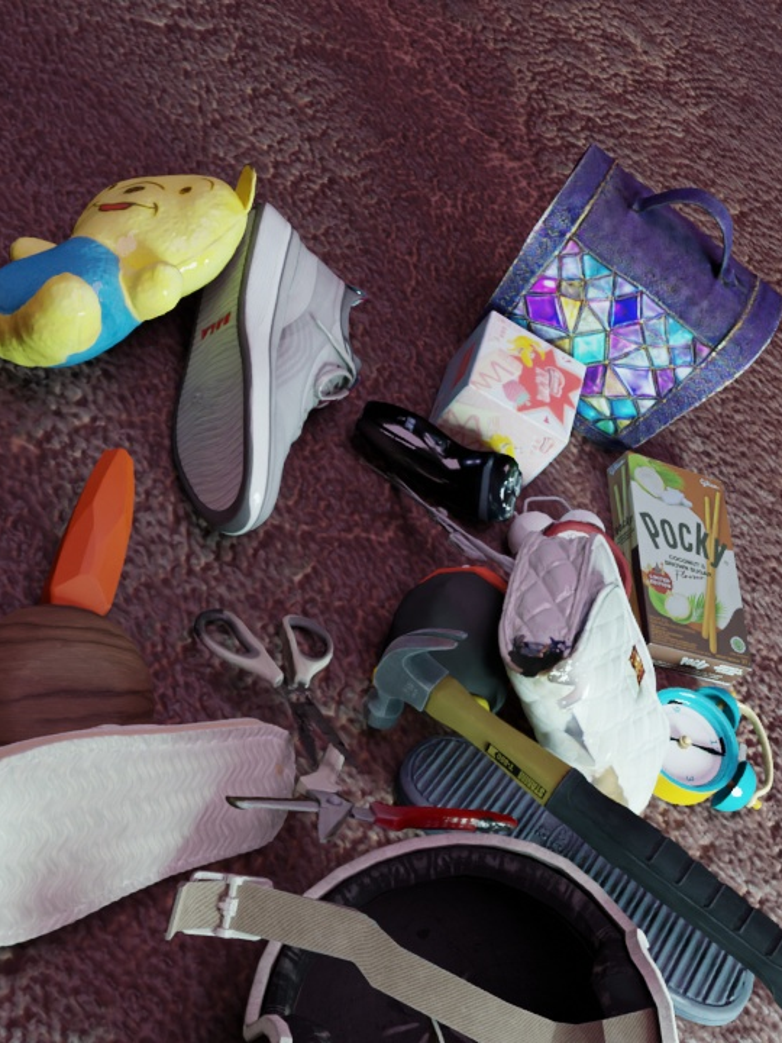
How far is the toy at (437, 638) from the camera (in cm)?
92.6
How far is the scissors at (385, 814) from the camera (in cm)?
78.8
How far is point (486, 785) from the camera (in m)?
0.83
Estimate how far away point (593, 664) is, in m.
0.87
